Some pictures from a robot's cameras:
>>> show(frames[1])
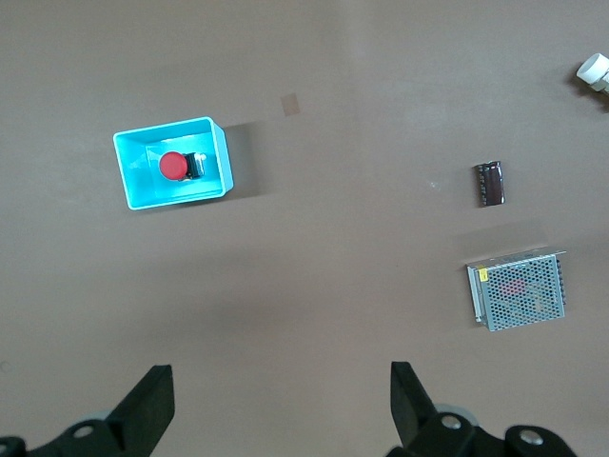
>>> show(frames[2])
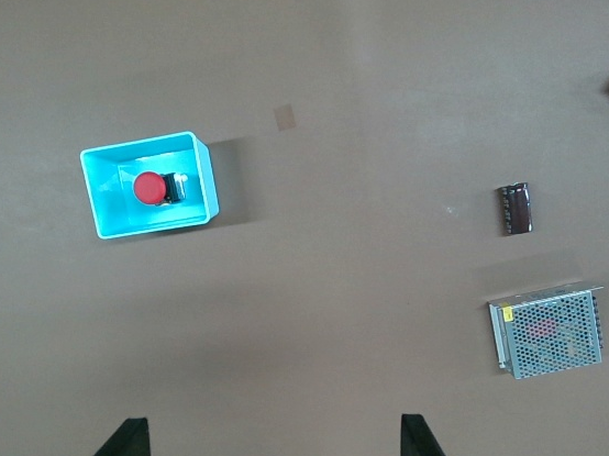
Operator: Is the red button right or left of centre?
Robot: left
